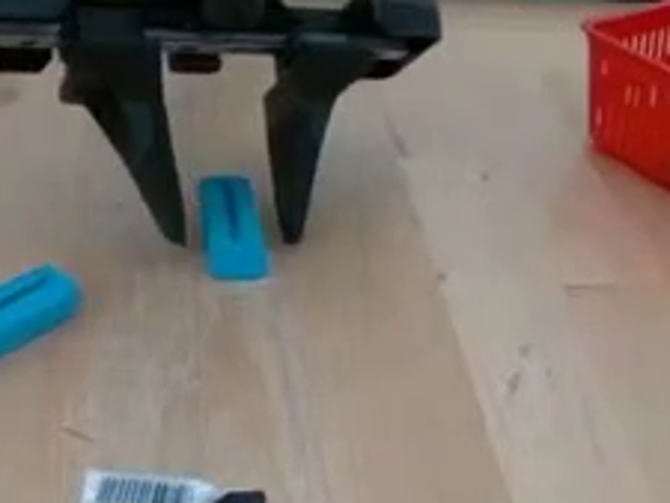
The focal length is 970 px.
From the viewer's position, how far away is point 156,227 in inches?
15.65

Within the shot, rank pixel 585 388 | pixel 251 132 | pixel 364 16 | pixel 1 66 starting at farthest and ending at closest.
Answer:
pixel 251 132 > pixel 364 16 > pixel 1 66 > pixel 585 388

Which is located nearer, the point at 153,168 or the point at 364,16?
the point at 153,168

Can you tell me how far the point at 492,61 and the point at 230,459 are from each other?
33.5 centimetres

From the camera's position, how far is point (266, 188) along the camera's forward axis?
429 millimetres

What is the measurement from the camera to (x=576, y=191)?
444mm

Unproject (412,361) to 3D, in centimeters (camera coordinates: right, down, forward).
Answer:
(2.8, 3.9, 33.9)

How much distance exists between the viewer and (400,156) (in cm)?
45.9

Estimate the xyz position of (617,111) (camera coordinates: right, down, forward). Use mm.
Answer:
(135, -65, 461)

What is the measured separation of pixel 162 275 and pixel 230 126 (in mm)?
122

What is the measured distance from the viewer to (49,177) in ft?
1.386

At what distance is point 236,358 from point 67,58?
12.8 cm

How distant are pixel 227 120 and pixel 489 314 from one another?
179mm

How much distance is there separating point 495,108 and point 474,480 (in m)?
0.261

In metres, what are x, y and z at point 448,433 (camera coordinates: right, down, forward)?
(0.037, 0.060, 0.310)

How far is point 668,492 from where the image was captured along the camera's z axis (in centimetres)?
29.3

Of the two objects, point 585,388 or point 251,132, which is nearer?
point 585,388

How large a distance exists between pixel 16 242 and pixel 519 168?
22.6 cm

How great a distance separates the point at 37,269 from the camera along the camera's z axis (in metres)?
0.370

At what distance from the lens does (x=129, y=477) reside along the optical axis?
0.860ft

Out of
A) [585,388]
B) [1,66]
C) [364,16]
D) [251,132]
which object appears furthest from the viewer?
[251,132]

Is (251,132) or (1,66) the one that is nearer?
(1,66)

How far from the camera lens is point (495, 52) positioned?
56.8 cm
